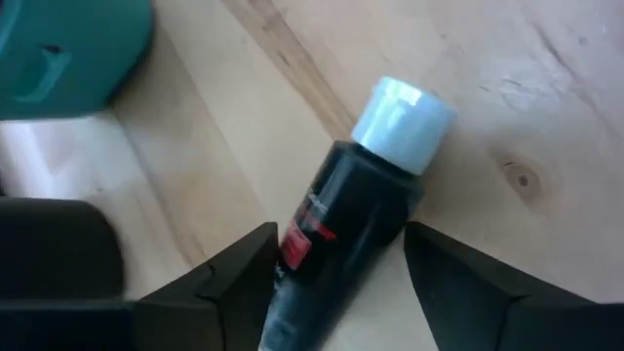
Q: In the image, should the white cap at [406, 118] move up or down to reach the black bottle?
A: down
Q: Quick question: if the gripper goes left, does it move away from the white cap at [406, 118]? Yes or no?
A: yes
